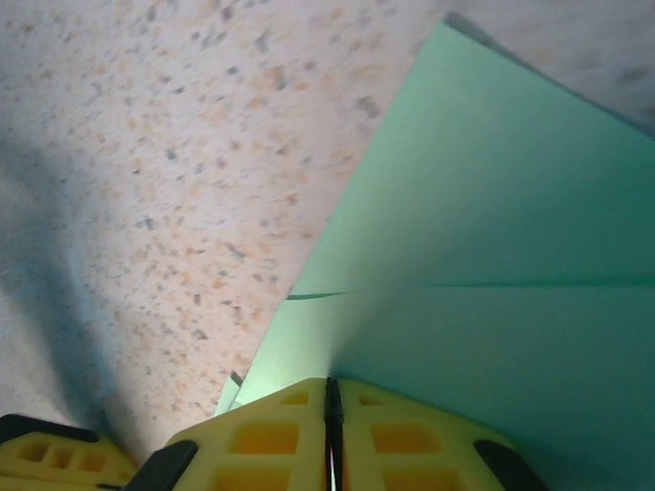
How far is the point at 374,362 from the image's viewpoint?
0.085 m

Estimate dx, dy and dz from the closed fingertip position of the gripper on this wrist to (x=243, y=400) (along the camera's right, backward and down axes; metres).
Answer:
(-0.027, -0.024, 0.010)

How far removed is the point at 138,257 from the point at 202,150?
0.053 metres

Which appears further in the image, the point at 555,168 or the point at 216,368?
the point at 216,368

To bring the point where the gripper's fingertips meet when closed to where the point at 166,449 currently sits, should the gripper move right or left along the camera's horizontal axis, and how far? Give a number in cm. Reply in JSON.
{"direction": "left", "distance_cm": 2.7}

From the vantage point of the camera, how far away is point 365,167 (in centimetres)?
7.5

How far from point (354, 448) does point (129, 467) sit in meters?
0.162

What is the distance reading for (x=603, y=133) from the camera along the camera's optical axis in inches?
2.07

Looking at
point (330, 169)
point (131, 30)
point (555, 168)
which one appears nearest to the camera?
point (555, 168)

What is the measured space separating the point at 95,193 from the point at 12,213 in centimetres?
9.6

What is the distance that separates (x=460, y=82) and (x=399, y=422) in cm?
5.8

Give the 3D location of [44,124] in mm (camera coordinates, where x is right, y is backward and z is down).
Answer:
(-111, -155, -49)

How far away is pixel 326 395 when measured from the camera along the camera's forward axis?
0.079 meters

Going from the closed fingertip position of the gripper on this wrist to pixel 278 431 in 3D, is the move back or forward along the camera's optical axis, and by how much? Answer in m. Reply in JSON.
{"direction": "back", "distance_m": 0.022}

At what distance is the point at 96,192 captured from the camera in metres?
0.142

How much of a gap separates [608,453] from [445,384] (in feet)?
0.086

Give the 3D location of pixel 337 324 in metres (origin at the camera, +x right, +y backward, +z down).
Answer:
(0.002, -0.089, 0.017)

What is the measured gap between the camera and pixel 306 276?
91mm

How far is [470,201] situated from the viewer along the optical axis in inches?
2.58

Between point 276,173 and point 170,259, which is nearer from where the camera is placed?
point 276,173

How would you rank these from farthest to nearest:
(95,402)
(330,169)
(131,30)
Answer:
(95,402), (131,30), (330,169)

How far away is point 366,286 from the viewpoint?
0.270ft

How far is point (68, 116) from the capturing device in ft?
0.465

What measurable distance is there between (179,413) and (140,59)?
0.383 feet

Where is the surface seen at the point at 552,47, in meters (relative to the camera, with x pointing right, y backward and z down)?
(0.030, -0.054, -0.028)

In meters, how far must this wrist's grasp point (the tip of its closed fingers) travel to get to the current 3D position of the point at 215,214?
0.055

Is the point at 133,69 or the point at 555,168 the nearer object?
the point at 555,168
